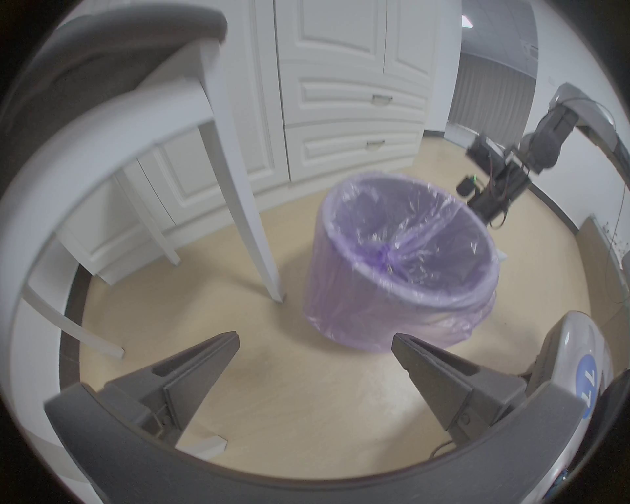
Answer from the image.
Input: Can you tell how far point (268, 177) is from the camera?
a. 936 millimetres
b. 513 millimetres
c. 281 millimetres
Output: b
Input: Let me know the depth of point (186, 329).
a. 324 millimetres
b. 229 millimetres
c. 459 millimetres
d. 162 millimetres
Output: a
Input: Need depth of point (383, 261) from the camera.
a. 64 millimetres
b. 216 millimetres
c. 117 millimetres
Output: b
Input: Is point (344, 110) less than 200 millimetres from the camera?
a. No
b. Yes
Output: a
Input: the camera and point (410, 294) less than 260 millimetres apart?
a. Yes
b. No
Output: a
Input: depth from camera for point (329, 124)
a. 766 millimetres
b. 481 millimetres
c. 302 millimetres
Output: b
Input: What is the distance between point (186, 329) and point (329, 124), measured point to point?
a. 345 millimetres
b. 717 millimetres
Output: b
